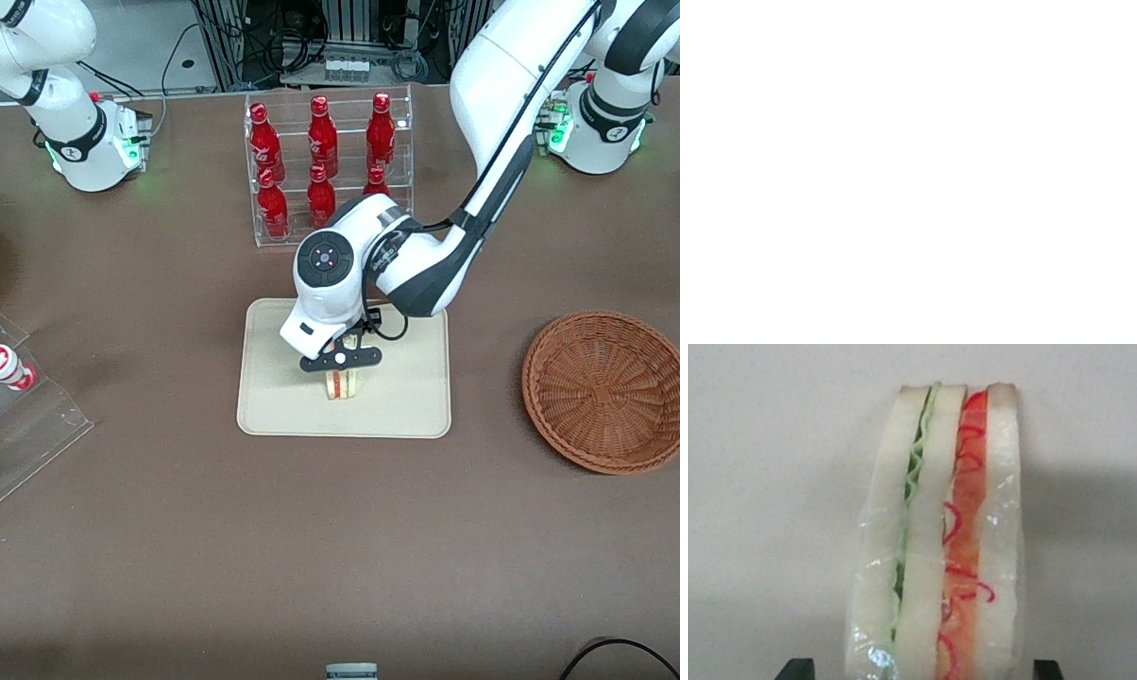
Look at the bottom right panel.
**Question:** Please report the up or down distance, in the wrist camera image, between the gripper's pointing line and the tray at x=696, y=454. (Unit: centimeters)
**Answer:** Just 6.8 cm up.

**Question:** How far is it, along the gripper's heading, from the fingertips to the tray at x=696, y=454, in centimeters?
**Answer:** 6.0 cm more.

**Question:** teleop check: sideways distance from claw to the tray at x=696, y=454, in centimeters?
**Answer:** About 9.8 cm to the left.

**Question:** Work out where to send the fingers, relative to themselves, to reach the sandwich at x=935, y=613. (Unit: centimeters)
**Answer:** Move 0.4 cm to the right, 2.8 cm up and 1.8 cm back.

